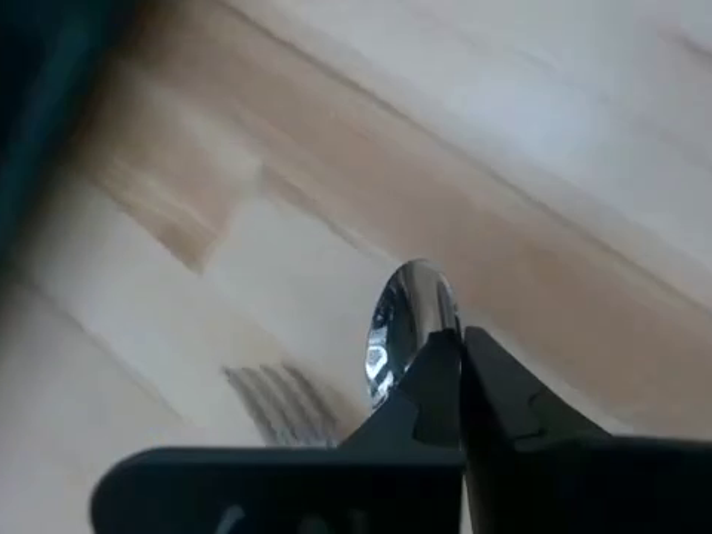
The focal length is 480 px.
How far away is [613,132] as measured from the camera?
124mm

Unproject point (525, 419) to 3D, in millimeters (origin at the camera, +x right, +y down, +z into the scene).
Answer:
(23, 21, 64)

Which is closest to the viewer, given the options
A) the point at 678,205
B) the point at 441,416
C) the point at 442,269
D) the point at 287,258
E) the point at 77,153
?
the point at 441,416

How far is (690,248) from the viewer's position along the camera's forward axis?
116 millimetres

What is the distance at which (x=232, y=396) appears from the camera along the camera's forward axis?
6.86 inches

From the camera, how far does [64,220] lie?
203 mm

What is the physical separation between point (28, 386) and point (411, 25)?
21.1 cm

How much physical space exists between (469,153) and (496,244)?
1.11 inches

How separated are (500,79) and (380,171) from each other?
0.147ft

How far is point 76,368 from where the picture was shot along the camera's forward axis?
0.206 meters

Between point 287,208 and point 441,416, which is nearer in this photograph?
point 441,416

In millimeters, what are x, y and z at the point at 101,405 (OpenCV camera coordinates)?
(-100, 55, 200)

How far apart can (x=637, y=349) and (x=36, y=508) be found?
0.243 m

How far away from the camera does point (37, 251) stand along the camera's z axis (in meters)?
0.205

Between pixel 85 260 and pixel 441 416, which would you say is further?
pixel 85 260

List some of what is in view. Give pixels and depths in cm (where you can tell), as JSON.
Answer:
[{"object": "spoon", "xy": [399, 321]}, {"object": "fork", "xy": [278, 404], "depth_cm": 16.7}]

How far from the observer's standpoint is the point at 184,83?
7.23 inches

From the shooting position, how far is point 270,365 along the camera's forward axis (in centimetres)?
16.8
